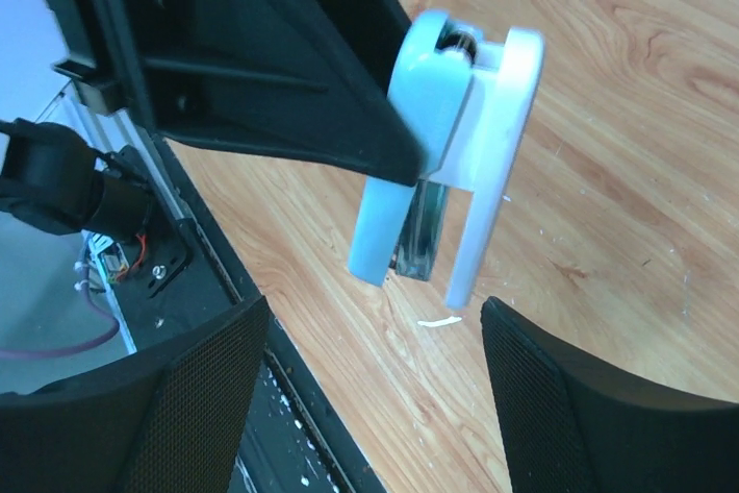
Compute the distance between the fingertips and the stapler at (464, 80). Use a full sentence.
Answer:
The Euclidean distance from the gripper fingertips to the stapler at (464, 80) is 3.0 in.
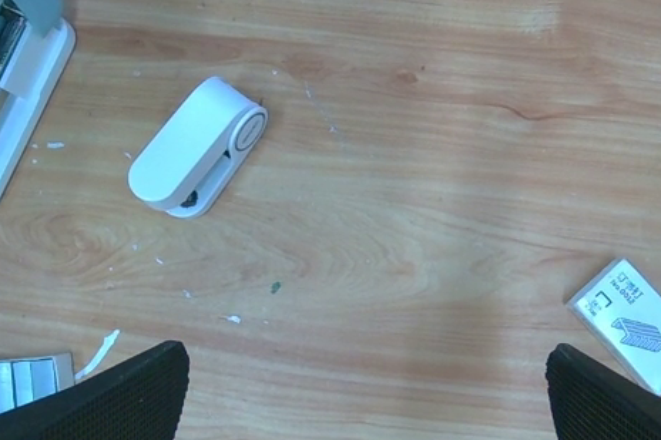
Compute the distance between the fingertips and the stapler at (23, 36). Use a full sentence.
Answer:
The Euclidean distance from the gripper fingertips to the stapler at (23, 36) is 9.4 in.
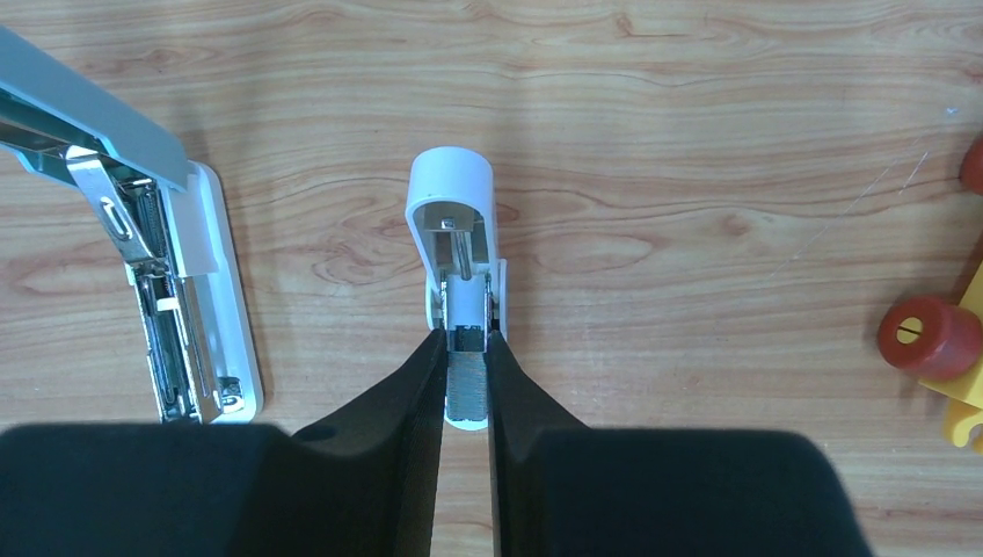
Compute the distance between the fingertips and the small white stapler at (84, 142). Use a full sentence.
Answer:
The Euclidean distance from the gripper fingertips to the small white stapler at (84, 142) is 4.9 in.
